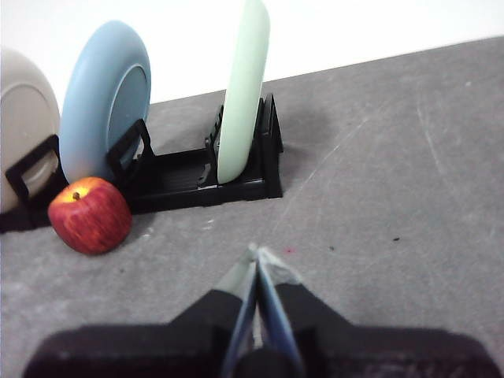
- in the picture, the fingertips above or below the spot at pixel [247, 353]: above
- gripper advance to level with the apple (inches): 7.2
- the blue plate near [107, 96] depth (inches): 13.4
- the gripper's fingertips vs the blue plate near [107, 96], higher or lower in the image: lower
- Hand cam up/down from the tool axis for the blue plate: up
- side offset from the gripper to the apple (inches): left 6.1
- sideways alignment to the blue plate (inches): left 5.6
